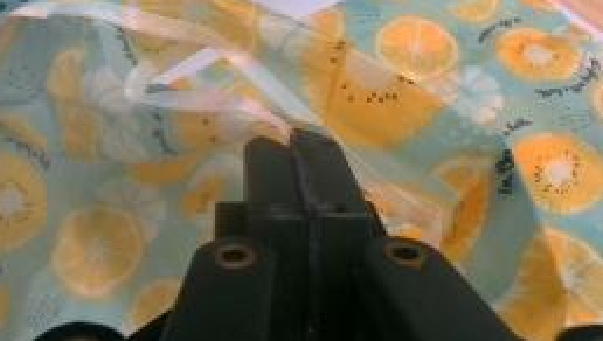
How far is point 541,197 beyond point 232,274 as seen from the camera (inches)? Number only.
8.1
distance camera point 587,157
(Unit: inches) Number only.
11.3
depth from camera for point 569,96
(Unit: inches) Number only.
12.0
Is it point 295,248 or point 559,157 that's closer to the camera?
point 295,248
Depth to point 447,43, please. (Unit: inches) Number only.
12.9
distance point 559,157 and point 569,96
(Unit: inches) Number only.
1.6
